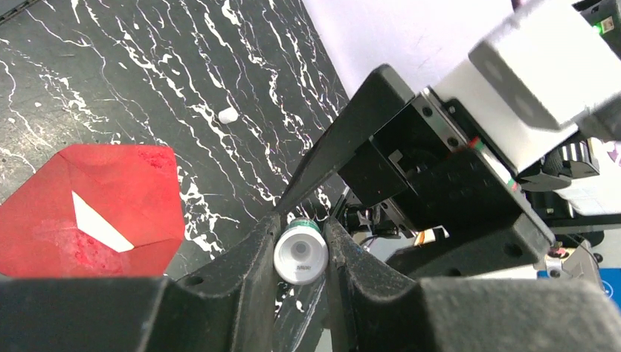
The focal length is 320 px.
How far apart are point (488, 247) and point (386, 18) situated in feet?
2.165

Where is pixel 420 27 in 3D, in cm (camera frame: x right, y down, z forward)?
(23.1, -31.1, 67.7)

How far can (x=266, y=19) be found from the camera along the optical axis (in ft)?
1.970

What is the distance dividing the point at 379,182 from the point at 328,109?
547 mm

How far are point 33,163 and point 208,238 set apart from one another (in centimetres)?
20.9

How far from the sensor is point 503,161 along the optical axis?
154 mm

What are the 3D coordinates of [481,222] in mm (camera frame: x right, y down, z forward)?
(88, 24, 166)

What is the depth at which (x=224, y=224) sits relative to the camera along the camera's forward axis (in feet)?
1.510

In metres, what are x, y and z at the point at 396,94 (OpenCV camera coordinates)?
(0.039, -0.037, 0.146)

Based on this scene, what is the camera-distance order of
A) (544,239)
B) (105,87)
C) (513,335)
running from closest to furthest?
(513,335) < (544,239) < (105,87)

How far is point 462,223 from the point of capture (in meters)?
0.175

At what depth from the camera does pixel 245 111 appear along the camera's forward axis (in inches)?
20.57

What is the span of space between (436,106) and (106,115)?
0.352 metres

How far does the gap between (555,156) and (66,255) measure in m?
0.432

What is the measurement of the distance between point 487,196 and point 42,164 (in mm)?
375

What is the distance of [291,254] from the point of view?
115mm

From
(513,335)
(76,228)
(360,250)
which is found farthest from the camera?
(76,228)

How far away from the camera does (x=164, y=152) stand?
15.48 inches

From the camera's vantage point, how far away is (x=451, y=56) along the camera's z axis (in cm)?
68.7

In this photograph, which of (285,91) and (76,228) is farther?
(285,91)

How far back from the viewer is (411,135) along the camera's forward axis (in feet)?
0.584

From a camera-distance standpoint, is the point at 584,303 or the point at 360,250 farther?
the point at 360,250

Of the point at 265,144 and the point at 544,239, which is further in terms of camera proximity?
the point at 265,144
